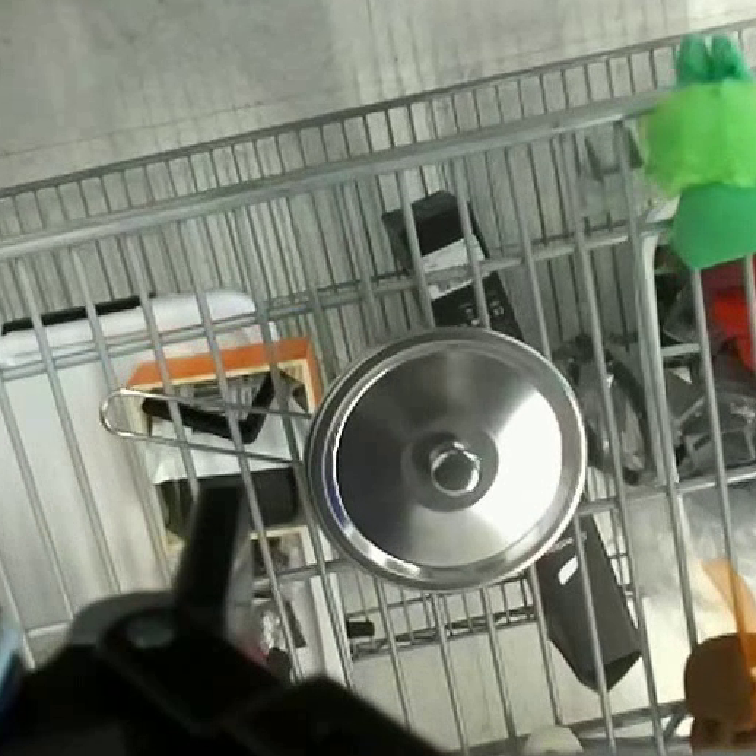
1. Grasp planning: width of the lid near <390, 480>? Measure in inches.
4.0 in, roughly.
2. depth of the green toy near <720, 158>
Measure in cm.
Looks like 35.2 cm.
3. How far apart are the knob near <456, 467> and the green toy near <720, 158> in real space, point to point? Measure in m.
Around 0.137 m, point to point.
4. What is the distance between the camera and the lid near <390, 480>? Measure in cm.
The lid near <390, 480> sits about 38.5 cm away.
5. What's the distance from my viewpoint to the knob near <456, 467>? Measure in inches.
Roughly 15.1 in.
